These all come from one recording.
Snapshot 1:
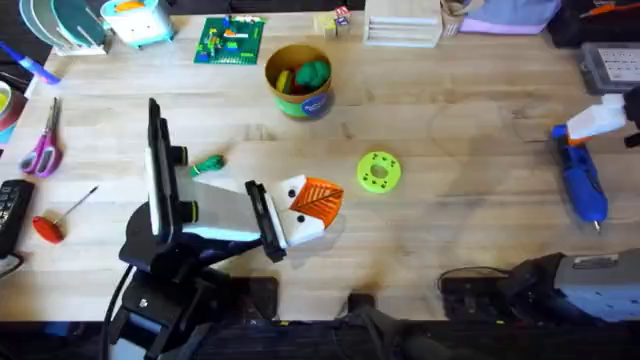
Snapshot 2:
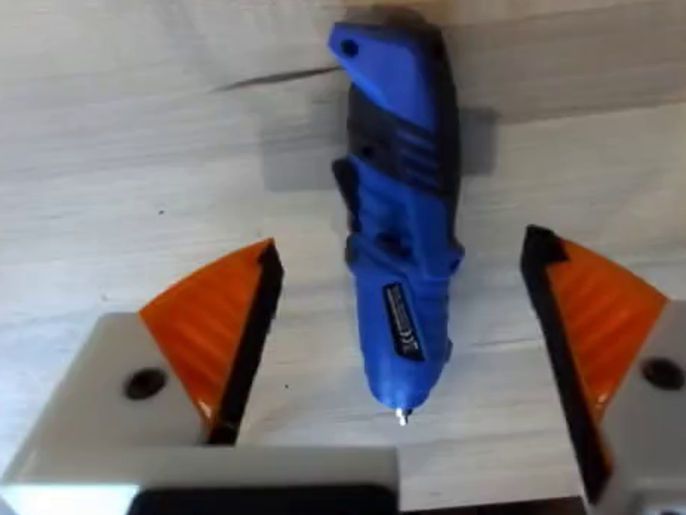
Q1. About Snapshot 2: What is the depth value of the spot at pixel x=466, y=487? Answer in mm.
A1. Looks like 398 millimeters.

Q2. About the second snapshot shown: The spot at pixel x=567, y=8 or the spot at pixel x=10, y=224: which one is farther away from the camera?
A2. The spot at pixel x=10, y=224.

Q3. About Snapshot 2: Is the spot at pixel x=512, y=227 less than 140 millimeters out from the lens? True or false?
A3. False.

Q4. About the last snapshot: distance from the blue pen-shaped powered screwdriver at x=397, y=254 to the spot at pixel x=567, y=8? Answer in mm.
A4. My estimate is 137 millimeters.

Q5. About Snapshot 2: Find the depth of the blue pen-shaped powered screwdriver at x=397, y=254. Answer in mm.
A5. It's roughly 242 millimeters from the lens.

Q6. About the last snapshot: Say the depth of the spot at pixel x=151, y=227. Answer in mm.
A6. Depth: 290 millimeters.

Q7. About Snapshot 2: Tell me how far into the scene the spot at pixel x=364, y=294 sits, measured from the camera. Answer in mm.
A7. Somewhere near 265 millimeters.

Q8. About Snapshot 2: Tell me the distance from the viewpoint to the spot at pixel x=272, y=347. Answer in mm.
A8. Roughly 330 millimeters from the viewpoint.

